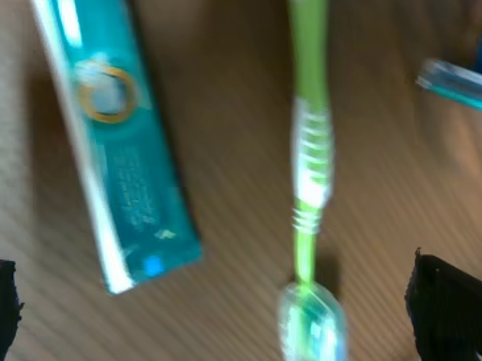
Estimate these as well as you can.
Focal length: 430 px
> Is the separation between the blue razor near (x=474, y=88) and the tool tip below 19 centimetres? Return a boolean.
true
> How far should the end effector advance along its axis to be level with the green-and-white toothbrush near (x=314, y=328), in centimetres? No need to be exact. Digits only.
3
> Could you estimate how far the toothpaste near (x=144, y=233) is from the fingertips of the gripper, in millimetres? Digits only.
44
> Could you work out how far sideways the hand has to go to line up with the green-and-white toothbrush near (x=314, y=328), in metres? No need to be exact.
0.04 to the right
